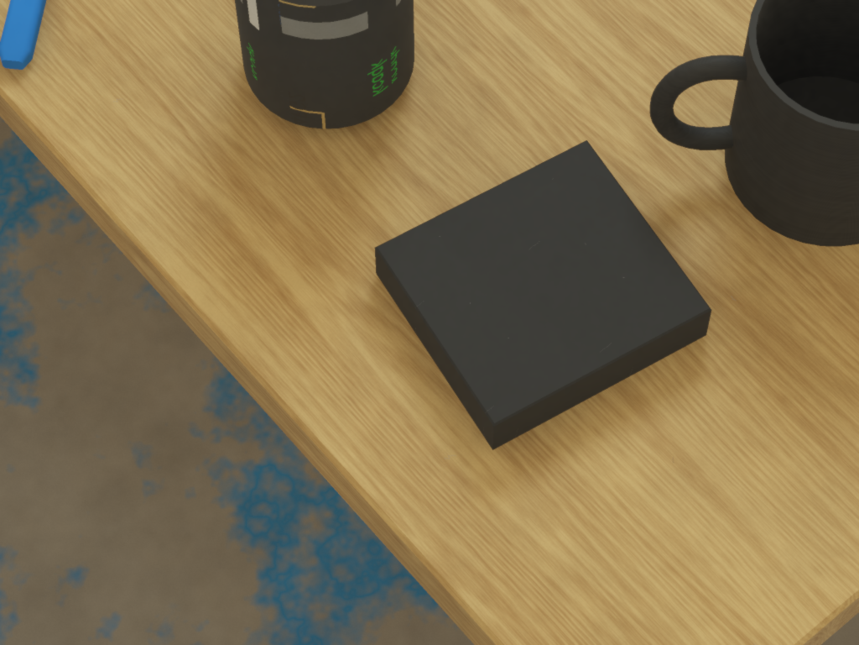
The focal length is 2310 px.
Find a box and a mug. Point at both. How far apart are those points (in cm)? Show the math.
Box: at (541, 293), depth ≈ 94.7 cm
Mug: at (775, 133), depth ≈ 93.2 cm
Offset across the image ≈ 11.4 cm
Depth offset = 94.7 − 93.2 = 1.5 cm
Distance = √(offset across the image² + depth offset²) = √(11.4² + 1.5²) = 11.5 cm
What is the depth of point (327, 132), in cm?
101.2
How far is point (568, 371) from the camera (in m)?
0.93
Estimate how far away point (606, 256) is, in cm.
95.5
